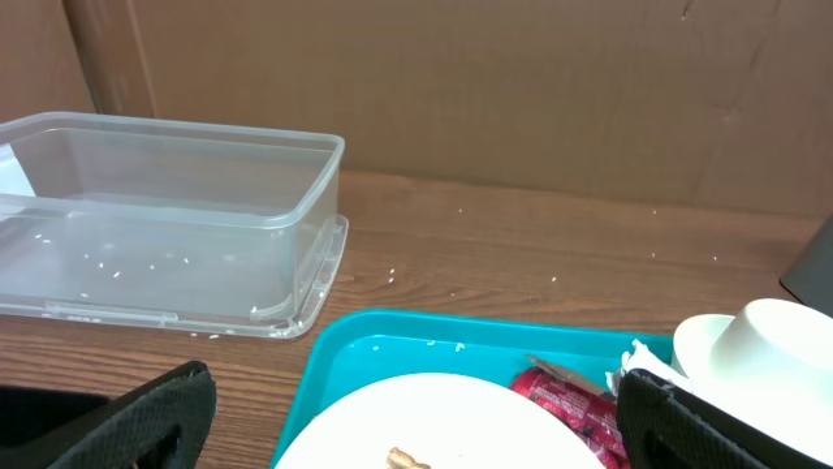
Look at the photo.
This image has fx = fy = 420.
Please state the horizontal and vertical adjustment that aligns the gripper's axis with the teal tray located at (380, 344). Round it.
Left: 3 cm, down: 15 cm.
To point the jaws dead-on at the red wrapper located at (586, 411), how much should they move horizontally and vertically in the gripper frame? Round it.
Right: 11 cm, down: 15 cm.
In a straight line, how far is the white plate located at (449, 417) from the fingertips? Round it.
18 cm.
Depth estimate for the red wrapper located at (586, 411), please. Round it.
27 cm.
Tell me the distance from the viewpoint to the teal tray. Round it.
33 cm.
